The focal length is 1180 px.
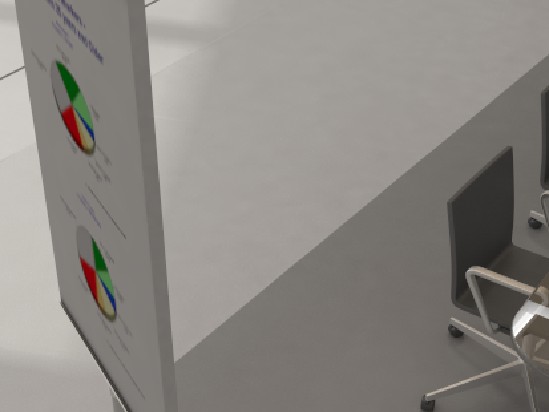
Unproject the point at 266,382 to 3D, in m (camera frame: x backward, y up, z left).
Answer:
(-4.14, -0.62, 0.03)

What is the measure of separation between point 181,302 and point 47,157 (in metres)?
2.01

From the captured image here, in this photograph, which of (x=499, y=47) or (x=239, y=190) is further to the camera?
(x=499, y=47)

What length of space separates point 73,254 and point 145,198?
0.65 m

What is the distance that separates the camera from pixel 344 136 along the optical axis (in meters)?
5.59

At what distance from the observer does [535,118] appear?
5714 millimetres

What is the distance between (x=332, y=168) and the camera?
211 inches

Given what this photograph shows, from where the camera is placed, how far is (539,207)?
5.06m

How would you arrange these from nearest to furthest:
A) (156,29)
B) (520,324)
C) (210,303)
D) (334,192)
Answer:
(520,324)
(210,303)
(334,192)
(156,29)

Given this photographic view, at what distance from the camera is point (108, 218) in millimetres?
2267

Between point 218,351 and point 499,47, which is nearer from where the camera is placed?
point 218,351

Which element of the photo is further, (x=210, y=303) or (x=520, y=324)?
(x=210, y=303)

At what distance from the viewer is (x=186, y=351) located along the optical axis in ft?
14.1

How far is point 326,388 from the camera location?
411 cm

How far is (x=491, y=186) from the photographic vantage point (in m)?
3.86

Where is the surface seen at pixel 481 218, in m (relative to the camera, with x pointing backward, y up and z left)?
(-3.85, -0.04, -0.68)

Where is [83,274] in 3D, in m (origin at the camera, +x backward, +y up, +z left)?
(-2.59, -0.15, 0.41)

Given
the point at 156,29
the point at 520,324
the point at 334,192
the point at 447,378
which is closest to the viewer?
the point at 520,324

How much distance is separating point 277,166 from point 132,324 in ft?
10.1

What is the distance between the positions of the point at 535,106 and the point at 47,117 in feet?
12.4

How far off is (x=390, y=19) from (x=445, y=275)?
2390 millimetres

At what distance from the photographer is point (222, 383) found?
4140mm

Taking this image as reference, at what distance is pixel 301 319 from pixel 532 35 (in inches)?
110
